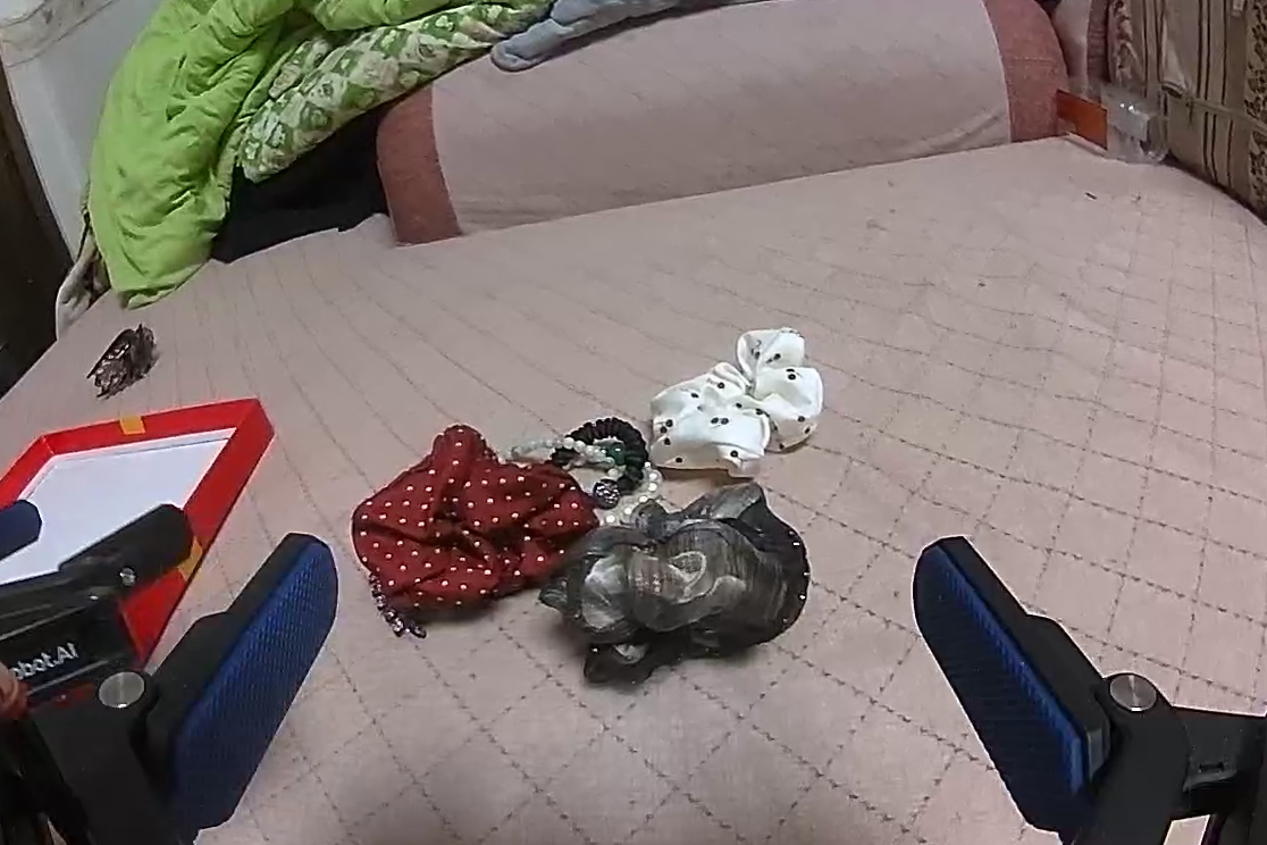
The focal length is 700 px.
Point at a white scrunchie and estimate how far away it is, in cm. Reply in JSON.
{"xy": [736, 413], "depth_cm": 30.8}
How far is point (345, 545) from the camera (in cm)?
33.3
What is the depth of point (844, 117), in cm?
66.7
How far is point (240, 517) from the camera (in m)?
0.367
